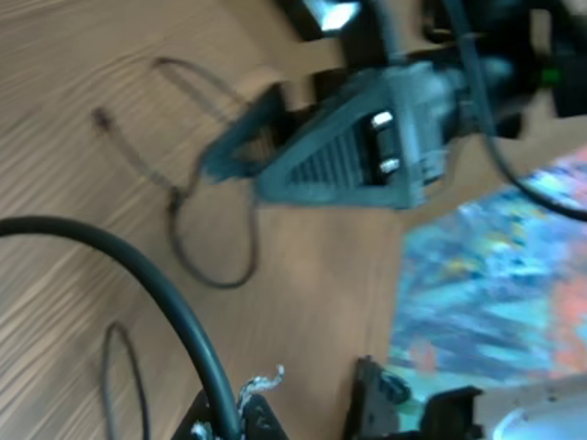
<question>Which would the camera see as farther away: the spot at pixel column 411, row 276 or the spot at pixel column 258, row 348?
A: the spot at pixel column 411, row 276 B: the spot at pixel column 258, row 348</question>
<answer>A</answer>
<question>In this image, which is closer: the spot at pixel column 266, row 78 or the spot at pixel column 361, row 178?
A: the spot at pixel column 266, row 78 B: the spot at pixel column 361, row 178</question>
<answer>B</answer>
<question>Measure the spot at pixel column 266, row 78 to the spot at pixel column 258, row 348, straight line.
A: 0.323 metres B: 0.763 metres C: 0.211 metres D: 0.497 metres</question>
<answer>D</answer>
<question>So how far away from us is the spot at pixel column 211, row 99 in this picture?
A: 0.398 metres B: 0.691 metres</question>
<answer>B</answer>
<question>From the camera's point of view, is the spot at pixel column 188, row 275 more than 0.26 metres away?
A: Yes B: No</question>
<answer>A</answer>
